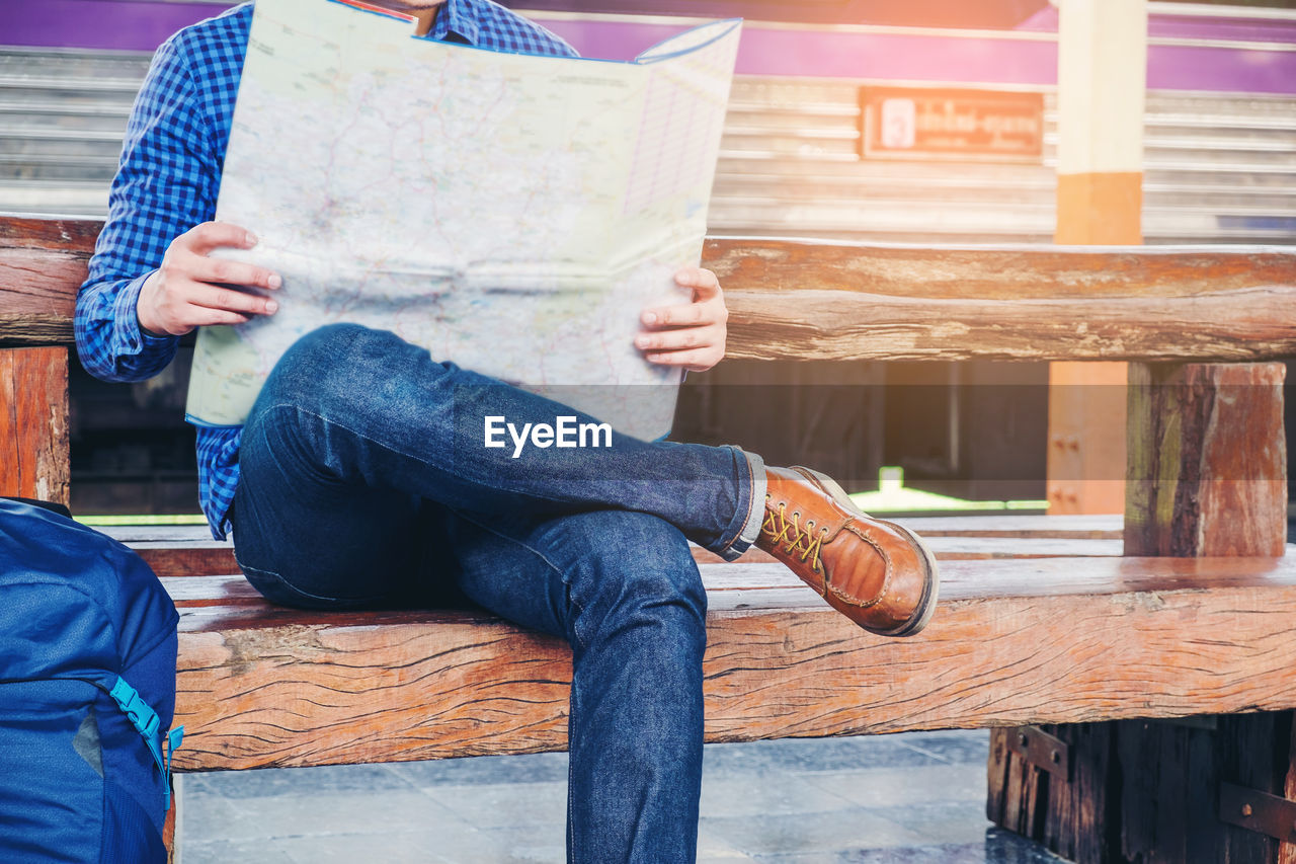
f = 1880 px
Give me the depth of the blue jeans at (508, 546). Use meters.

approximately 1.98 meters

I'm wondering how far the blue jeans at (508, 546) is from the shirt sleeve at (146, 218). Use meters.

approximately 0.56 meters

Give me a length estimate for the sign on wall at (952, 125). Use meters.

approximately 0.48 meters

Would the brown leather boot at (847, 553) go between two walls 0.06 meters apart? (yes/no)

no

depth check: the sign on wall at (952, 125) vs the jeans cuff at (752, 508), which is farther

the sign on wall

